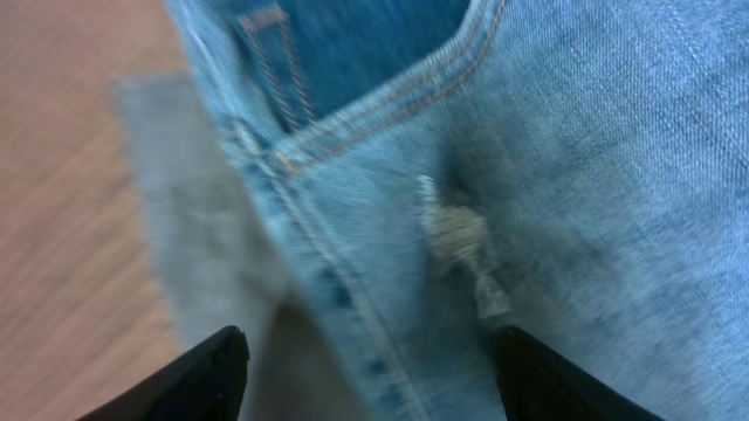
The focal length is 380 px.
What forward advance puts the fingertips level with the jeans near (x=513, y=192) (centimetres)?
2.3 cm
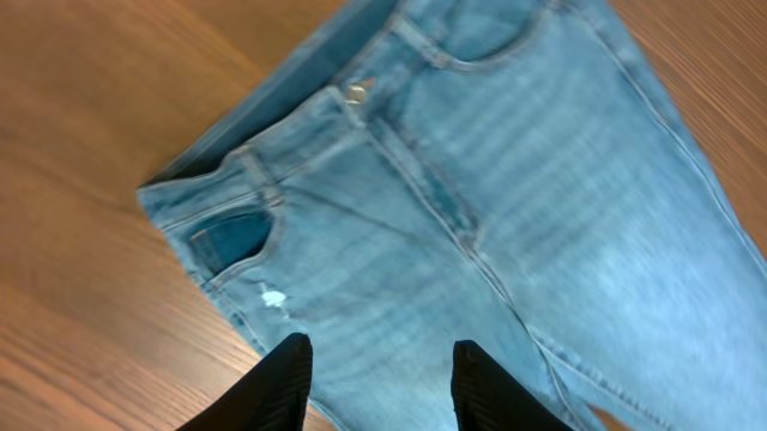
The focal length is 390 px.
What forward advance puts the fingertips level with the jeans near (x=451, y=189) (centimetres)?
24.8 cm
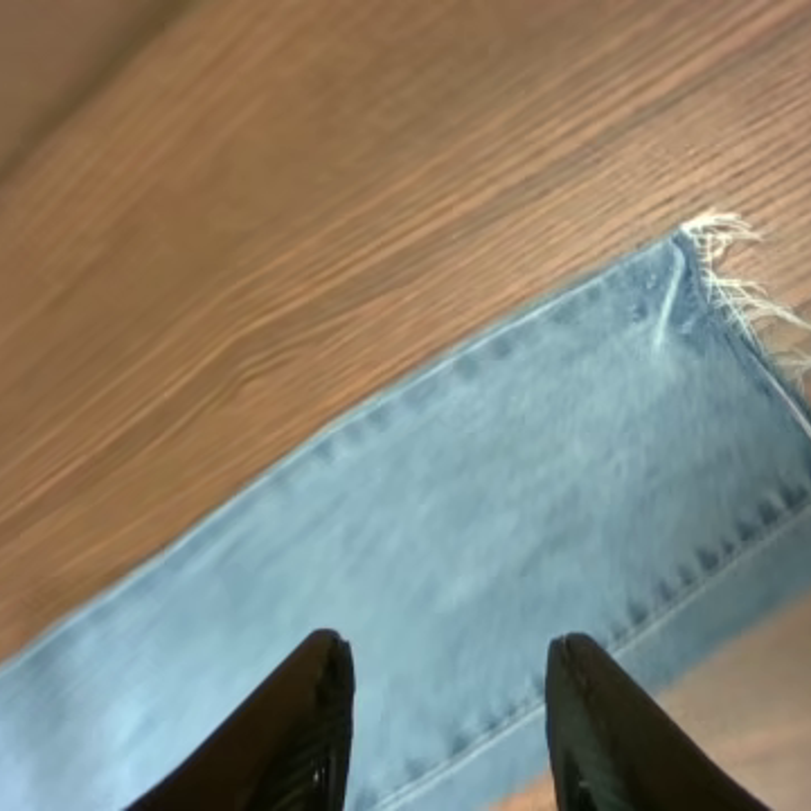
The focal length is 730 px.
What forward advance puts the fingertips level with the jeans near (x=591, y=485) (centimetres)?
16.3 cm
